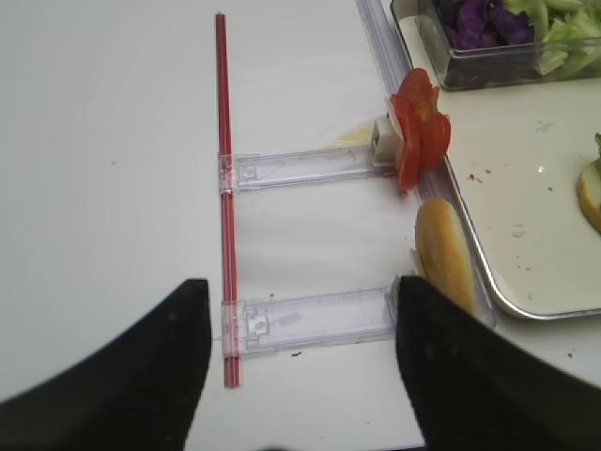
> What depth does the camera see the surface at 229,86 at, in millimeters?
Approx. 425 millimeters
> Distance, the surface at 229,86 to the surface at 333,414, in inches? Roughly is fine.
Approx. 11 inches
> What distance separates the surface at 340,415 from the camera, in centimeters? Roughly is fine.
Approx. 28 centimeters
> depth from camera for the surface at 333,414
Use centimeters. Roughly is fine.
Approx. 28 centimeters
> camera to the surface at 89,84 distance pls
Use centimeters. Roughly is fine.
Approx. 43 centimeters
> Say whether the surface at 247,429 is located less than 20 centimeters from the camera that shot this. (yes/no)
No
